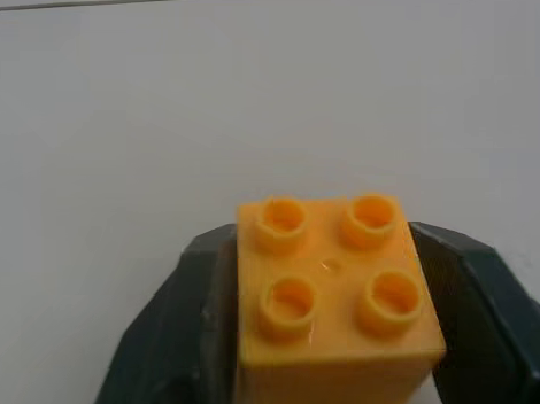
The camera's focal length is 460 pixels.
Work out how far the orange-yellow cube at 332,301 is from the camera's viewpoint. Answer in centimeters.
7

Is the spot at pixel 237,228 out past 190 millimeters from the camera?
no

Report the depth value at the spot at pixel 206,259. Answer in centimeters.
8

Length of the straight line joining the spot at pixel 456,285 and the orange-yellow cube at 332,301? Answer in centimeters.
2

